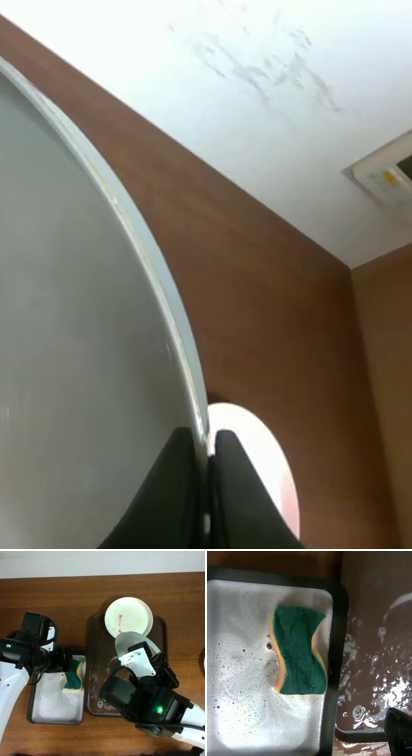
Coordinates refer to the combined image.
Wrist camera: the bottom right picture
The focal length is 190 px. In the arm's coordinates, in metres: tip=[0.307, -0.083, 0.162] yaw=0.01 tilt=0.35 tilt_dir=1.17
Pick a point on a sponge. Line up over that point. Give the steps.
Sponge: pixel (298, 650)
Going straight down, the gripper lands at: (277, 663)
Offset right in the image ≈ 0.026 m
Offset up in the image ≈ 0.018 m
Image right, in the arm's axes = (cos(yaw), sin(yaw)) = (cos(0.01), sin(0.01)) = (1.000, 0.010)
Image up, in the arm's axes = (-sin(yaw), cos(yaw)) = (-0.010, 1.000)
Move = offset right × image right + offset up × image up = 0.026 × (1.000, 0.010) + 0.018 × (-0.010, 1.000) = (0.026, 0.018) m
Target = tip + move = (0.307, -0.083) + (0.026, 0.018) = (0.333, -0.065) m
Distance to move = √(0.026² + 0.018²) = 0.032 m
Lined up to begin with (within 0.02 m)? 0.032 ≥ 0.02, so no
